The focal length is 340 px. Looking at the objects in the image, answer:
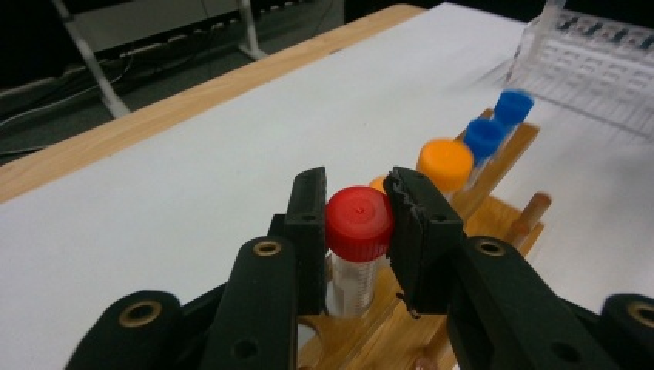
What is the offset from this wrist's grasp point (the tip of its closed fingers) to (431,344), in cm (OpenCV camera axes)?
(4.4, 7.4, 5.7)

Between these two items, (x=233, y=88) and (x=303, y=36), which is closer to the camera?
(x=233, y=88)

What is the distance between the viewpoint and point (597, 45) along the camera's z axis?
0.322 m

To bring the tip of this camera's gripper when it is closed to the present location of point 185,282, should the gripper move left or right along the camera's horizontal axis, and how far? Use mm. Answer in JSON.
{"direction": "left", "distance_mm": 108}

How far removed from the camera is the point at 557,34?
34.4 cm

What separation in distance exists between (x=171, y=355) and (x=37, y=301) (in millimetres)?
246

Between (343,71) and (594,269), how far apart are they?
1.106ft

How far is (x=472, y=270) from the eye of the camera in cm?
6.5

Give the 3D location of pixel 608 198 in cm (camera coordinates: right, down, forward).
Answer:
(23.6, 1.0, 27.8)

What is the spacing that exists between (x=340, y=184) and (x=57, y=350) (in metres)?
0.225

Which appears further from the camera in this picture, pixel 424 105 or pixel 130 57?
pixel 130 57

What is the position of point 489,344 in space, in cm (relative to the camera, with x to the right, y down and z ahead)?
(3.1, 3.0, 6.4)

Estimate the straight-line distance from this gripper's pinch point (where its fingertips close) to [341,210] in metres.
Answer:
0.022

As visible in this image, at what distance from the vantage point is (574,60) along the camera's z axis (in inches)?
13.49

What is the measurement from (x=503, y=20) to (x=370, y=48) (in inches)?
9.65

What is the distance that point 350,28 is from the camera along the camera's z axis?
590 mm

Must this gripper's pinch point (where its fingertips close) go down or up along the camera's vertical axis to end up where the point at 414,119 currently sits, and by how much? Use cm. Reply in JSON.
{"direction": "up", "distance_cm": 7.9}

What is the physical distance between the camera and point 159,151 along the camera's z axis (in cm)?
33.2

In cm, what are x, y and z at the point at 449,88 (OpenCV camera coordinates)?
(14.9, -11.8, 40.6)

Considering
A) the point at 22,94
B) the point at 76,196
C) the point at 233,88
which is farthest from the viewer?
the point at 22,94

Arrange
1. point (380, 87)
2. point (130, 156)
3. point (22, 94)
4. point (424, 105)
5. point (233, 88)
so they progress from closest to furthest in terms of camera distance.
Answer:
point (130, 156)
point (424, 105)
point (380, 87)
point (233, 88)
point (22, 94)

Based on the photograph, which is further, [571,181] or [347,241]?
[571,181]

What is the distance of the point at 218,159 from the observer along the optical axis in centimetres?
32.4

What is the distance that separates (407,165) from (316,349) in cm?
22.2

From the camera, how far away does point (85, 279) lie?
23.7cm

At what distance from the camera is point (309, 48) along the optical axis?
537 mm

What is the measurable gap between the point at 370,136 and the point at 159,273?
22.5cm
